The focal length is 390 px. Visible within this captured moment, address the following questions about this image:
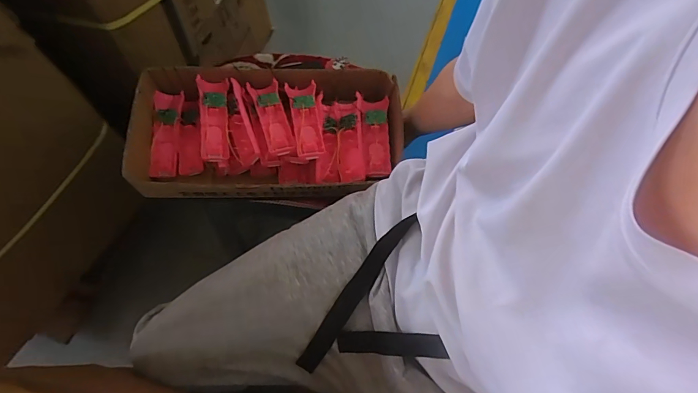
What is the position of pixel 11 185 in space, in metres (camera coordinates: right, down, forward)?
(-0.614, -0.021, 0.705)

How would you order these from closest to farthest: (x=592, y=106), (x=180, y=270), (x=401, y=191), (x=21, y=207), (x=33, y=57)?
(x=592, y=106) → (x=401, y=191) → (x=33, y=57) → (x=21, y=207) → (x=180, y=270)

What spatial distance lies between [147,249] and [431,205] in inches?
37.60

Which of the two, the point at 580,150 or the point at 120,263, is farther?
the point at 120,263

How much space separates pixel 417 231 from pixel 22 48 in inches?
25.78

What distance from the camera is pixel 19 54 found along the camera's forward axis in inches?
23.09

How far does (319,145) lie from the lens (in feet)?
2.033

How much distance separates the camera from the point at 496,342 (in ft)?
1.048

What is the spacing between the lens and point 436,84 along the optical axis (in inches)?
20.63

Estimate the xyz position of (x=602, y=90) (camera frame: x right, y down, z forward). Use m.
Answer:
(0.122, -0.051, 0.187)

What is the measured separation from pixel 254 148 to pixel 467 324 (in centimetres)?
42.5

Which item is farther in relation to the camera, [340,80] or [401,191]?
[340,80]

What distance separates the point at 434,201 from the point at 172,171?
484 mm

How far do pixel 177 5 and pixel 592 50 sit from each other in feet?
2.943

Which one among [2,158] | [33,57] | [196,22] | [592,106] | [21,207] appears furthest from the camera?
[196,22]

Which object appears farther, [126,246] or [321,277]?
[126,246]

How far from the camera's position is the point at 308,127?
0.635m

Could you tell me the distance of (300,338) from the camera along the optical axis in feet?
1.596

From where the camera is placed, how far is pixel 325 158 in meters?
0.620

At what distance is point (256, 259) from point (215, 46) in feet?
2.517

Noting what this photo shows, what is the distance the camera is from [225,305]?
0.486 meters

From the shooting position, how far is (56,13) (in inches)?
28.80

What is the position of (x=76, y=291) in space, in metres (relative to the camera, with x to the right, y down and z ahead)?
(-0.708, 0.246, 1.004)
